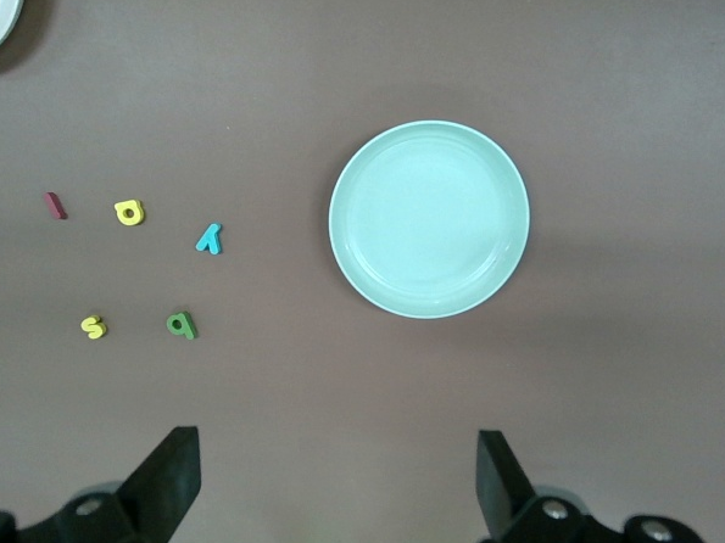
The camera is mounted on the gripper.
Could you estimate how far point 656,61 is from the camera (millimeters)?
440 mm
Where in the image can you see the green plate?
430,219
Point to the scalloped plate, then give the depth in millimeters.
I can't tell, because I don't see any scalloped plate.
